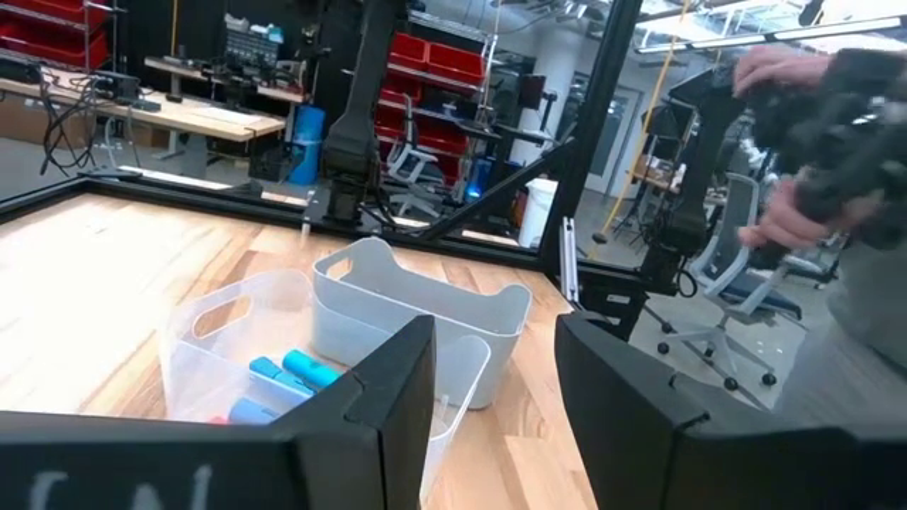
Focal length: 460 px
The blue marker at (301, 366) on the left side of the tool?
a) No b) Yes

b) Yes

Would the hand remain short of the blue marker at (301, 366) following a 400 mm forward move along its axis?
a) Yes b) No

b) No

